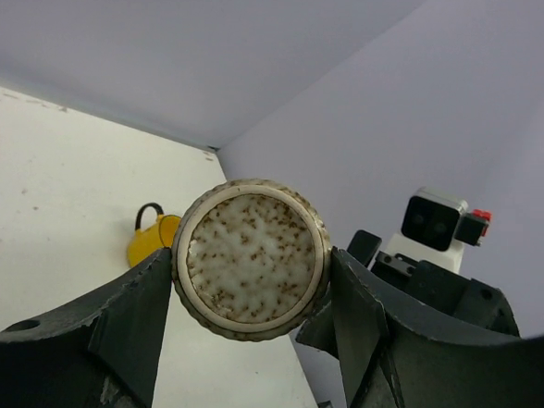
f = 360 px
Estimate depth: the point at (362,231). I need it in cm.
Roughly 29.9cm

Estimate the camera's range to the point at (168,154). I need it in cm.
Roughly 82.5cm

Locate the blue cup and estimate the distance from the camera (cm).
I can't answer that: there isn't a blue cup in the photo.

